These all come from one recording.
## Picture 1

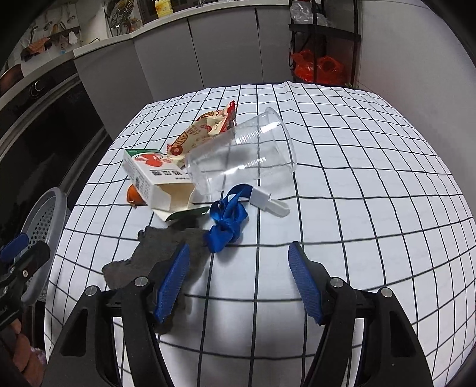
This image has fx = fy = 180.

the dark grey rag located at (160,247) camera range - 0.149 m
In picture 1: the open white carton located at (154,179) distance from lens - 0.150 m
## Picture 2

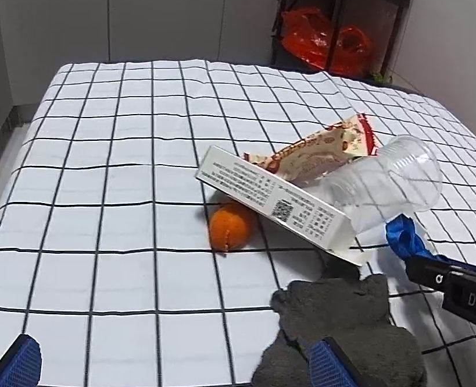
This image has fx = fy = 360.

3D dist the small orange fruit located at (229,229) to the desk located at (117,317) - 0.090 m
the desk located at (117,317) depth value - 0.185 m
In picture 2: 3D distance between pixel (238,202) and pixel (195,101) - 0.200 m
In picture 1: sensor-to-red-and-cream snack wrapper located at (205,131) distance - 0.192 m
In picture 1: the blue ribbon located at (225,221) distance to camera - 0.150 m
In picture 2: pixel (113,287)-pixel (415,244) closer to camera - pixel (113,287)
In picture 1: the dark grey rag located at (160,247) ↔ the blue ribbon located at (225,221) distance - 0.064 m
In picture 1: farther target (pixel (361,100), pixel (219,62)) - pixel (219,62)
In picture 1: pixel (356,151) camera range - 0.208 m
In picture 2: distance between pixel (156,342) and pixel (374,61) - 0.951 m
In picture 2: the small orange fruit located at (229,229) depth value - 0.230 m
